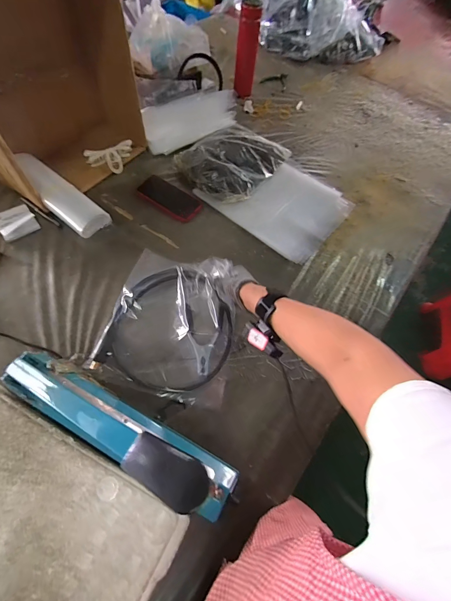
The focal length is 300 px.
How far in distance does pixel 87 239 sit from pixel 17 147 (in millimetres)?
336

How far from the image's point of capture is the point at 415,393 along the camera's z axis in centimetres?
24.0

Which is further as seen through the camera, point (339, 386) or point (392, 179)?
point (392, 179)

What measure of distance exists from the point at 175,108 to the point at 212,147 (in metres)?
0.268

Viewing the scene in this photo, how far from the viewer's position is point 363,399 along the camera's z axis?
0.308 metres

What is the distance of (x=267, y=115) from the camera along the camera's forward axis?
100.8 cm

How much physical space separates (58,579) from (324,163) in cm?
105.0

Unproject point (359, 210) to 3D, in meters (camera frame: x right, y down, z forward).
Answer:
(0.366, -0.248, 0.817)

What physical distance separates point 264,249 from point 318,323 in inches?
15.29

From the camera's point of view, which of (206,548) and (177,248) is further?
(177,248)

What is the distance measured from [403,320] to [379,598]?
58.91 inches

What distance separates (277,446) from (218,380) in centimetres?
15.0

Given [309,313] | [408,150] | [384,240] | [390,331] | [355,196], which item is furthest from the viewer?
[390,331]

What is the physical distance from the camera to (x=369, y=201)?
2.742 feet

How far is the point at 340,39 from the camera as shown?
3.765ft

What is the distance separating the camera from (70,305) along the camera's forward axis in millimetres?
611

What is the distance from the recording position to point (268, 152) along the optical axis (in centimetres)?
79.6

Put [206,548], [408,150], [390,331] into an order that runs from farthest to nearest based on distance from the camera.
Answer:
[390,331] > [408,150] > [206,548]

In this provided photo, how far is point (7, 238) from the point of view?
2.143 ft

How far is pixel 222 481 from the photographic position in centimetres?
42.0

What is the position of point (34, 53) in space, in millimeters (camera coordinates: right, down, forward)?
(-429, -555, 669)

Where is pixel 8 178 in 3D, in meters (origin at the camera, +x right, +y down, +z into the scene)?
(-0.477, -0.269, 0.655)

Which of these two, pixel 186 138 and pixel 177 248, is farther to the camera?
pixel 186 138
